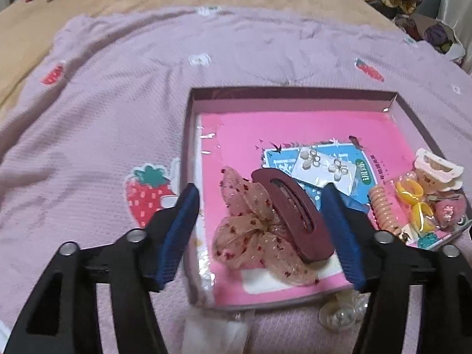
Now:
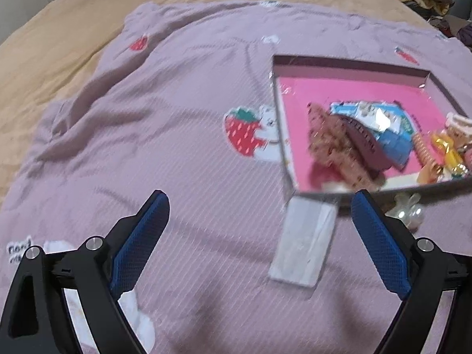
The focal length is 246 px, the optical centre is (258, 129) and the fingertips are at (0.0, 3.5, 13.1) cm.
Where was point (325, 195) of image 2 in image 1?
[232, 310]
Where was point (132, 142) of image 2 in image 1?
[39, 207]
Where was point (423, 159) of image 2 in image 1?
[382, 222]
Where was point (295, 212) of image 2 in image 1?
[193, 337]
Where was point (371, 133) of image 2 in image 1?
[311, 197]
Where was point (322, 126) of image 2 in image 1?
[239, 204]
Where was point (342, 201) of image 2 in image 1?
[256, 314]
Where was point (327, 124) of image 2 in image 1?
[246, 200]
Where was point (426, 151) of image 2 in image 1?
[387, 211]
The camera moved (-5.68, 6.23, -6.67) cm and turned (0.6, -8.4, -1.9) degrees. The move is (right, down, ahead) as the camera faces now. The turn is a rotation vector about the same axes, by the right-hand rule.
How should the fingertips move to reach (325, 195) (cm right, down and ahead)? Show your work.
Match in image 1: (232, 310)
Lens distortion: too large to triangulate
Depth ≈ 19.3 cm
Right of the camera ≈ 5.5 cm
Down from the camera ≈ 5.5 cm
From the fingertips = (right, down, depth) - fingertips = (5.5, 5.5, 19.3) - (0.0, 3.5, 13.1) = (5.5, 2.0, 6.2) cm
Would the fingertips close on that exact spot? no
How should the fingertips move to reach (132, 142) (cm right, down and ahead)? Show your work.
Match in image 1: (39, 207)
Lens distortion: too large to triangulate
Depth ≈ 26.8 cm
Right of the camera ≈ -15.2 cm
Down from the camera ≈ 1.6 cm
From the fingertips = (right, down, depth) - fingertips = (-15.2, 1.6, 26.8) - (0.0, 3.5, 13.1) = (-15.2, -1.9, 13.7) cm
Would the fingertips close on that exact spot? no
